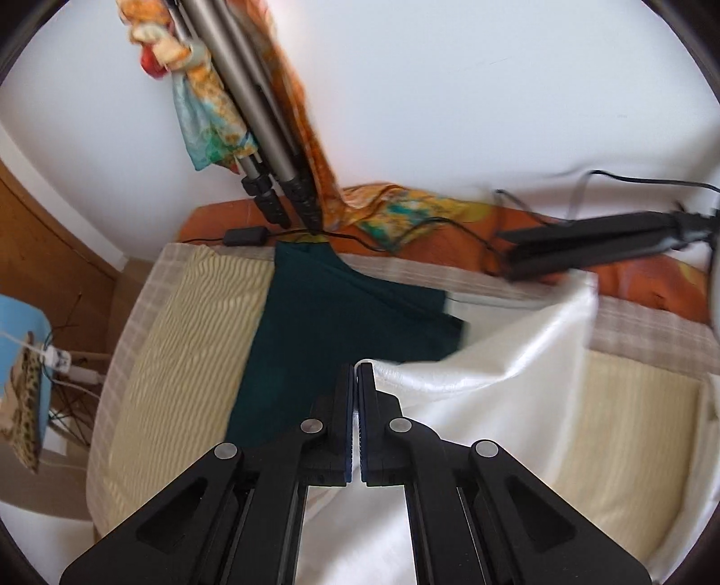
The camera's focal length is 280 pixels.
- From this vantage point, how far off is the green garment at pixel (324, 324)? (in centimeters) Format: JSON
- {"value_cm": 21.1}
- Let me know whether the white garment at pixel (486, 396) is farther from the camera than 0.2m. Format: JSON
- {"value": false}
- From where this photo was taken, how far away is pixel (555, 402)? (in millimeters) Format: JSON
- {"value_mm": 137}
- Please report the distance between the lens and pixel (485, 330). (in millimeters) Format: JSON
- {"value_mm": 177}
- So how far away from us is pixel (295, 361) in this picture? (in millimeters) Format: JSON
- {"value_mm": 204}
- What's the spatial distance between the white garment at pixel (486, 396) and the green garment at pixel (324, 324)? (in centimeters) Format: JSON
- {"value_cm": 12.9}
